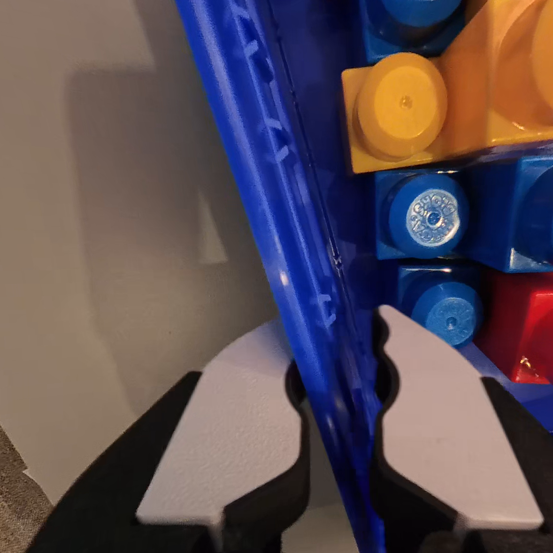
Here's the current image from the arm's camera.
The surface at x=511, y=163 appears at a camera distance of 10.0cm.
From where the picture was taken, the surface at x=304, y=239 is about 11.1cm away.
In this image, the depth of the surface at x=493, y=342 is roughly 12.3cm.
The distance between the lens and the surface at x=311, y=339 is 9.1cm.
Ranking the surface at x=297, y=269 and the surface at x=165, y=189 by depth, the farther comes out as the surface at x=165, y=189.
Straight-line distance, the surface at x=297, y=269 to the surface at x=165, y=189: 11.2cm.
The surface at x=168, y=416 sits 8.4cm from the camera.
